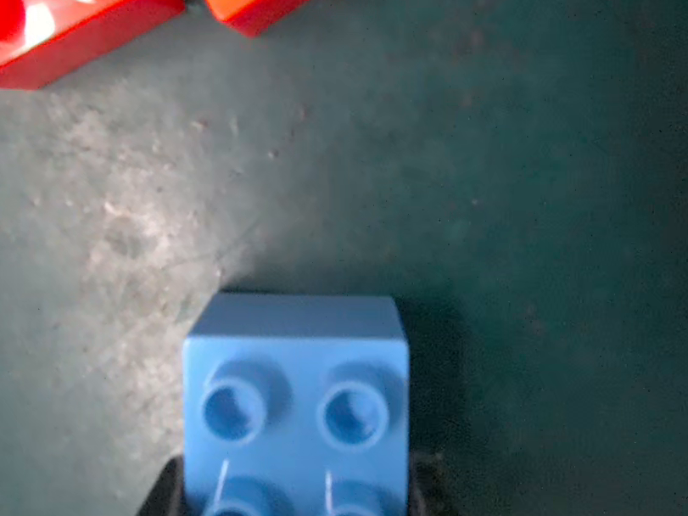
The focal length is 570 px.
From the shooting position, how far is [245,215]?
0.335 feet

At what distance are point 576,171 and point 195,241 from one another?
0.067 metres

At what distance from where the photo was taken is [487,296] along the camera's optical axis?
0.347ft

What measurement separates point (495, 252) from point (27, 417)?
0.306 ft

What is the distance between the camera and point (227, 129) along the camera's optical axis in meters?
0.099

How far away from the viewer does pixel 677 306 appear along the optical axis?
0.349 ft

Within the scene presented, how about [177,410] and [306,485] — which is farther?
[177,410]

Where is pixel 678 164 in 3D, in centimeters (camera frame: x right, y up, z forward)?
(5.4, 1.5, 10.2)

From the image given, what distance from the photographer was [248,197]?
0.333 ft

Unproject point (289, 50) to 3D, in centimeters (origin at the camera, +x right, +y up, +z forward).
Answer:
(-1.0, 3.4, 9.6)

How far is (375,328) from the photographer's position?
0.285ft

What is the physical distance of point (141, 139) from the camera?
0.099m

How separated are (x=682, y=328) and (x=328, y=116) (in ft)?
0.224

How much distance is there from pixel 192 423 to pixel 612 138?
0.079m

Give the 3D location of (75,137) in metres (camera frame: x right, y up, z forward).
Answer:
(-0.050, 0.021, 0.098)

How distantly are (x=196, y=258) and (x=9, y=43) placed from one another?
1.81 inches

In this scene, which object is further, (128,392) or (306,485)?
(128,392)

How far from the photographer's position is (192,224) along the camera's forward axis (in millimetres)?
102

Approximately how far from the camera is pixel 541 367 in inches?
4.27

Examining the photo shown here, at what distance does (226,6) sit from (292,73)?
0.023 metres
